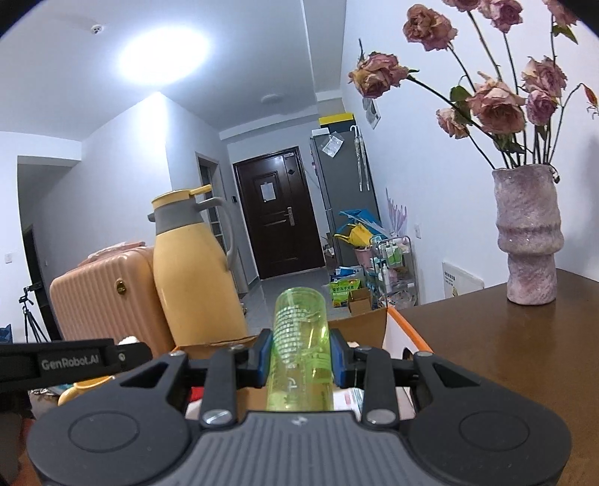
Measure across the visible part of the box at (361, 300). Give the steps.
Actual size ≈ 19.6 cm
Endpoints: (347, 304), (372, 298)
Size in pixels = sqrt((372 - 347)^2 + (304 - 298)^2) = 26 px
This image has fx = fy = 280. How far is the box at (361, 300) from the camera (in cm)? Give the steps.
Distance from the camera = focal length * actual size / size in pixels = 280 * 19.6 / 26 = 211.1 cm
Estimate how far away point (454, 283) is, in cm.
121.9
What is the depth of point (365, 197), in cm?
287.7
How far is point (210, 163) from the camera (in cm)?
376.4
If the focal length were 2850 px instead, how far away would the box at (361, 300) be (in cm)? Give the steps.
Distance from the camera = focal length * actual size / size in pixels = 2850 * 19.6 / 26 = 2148.5 cm
